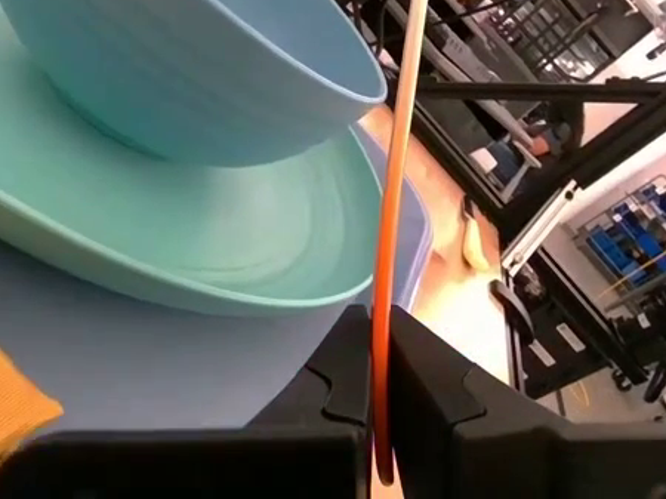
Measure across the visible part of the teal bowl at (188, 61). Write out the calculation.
Actual size: about 12.8 cm
Opposite edges: (40, 66), (378, 66)
Size in pixels = 378 - 40 = 338 px
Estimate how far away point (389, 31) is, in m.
0.817
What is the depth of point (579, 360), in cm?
63.3
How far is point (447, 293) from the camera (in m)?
0.357
